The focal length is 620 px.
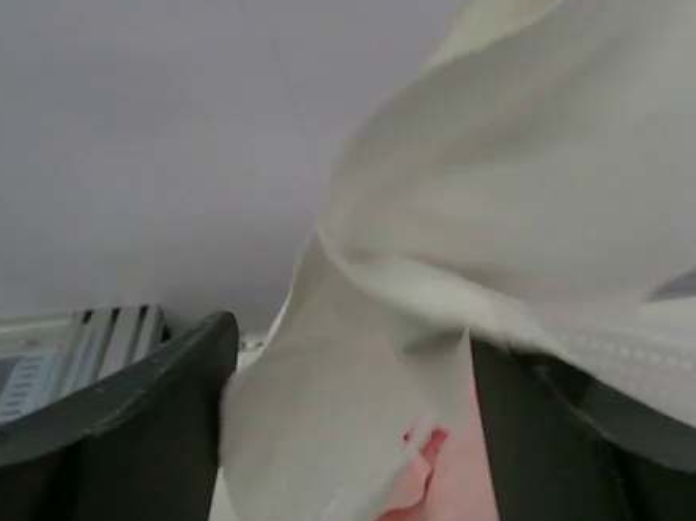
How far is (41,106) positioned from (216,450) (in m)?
0.49

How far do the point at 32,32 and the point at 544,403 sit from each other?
524 mm

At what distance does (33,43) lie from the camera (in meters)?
0.49

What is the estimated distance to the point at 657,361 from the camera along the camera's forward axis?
0.43 metres

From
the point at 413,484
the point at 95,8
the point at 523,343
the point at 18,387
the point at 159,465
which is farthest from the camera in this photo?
the point at 18,387

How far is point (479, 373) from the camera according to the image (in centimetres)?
14.3

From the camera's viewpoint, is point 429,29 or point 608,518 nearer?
point 608,518

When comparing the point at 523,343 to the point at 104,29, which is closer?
the point at 523,343

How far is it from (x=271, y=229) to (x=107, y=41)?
0.22 meters

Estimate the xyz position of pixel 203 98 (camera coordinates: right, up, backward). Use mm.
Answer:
(-124, 140, -532)

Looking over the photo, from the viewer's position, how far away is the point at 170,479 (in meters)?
0.10

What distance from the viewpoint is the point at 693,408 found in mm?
435

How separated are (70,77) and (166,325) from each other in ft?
0.92

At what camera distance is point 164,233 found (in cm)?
61.6

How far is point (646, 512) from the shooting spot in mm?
62

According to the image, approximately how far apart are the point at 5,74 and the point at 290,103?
23.4 cm

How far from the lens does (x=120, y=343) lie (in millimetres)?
628

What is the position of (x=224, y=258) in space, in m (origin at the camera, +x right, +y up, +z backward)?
(-0.126, 0.002, -0.637)

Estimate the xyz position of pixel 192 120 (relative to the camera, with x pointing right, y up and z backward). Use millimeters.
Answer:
(-136, 124, -544)

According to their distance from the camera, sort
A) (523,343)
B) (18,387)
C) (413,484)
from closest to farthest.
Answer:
(523,343) → (413,484) → (18,387)

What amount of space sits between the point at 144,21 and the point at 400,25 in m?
0.21

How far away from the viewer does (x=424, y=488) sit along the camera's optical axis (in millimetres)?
418

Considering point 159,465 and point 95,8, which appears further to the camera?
point 95,8
